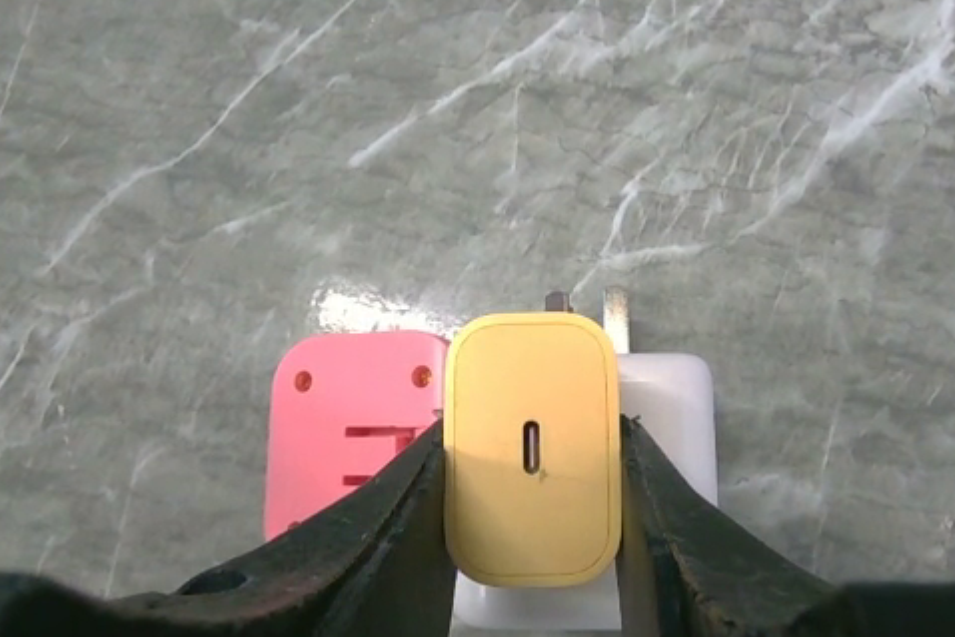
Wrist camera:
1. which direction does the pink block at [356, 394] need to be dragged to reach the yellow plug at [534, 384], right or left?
right
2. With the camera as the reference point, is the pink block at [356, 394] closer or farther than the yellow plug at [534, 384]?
farther
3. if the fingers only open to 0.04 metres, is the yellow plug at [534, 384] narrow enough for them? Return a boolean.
true
